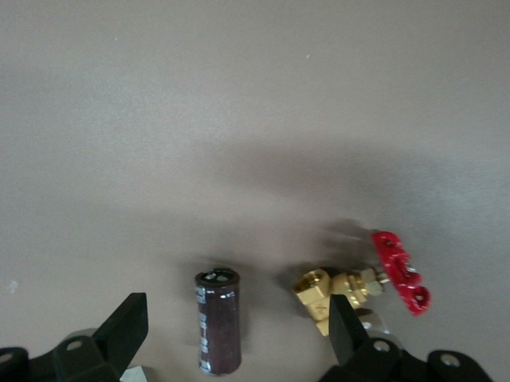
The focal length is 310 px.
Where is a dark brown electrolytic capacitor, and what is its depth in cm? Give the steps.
Pixel: (217, 286)
Endpoints: (199, 322), (239, 321)
Apparent span = √((239 − 199)² + (322 − 321)²) = 40 px
Physical span ≈ 2.5 cm
Depth = focal length × physical span / apparent span = 310 × 2.5 / 40 = 19.4 cm
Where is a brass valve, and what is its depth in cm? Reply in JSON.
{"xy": [314, 290], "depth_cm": 18.9}
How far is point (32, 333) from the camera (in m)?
0.226
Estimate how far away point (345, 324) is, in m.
0.121
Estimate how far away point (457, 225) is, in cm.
20.3
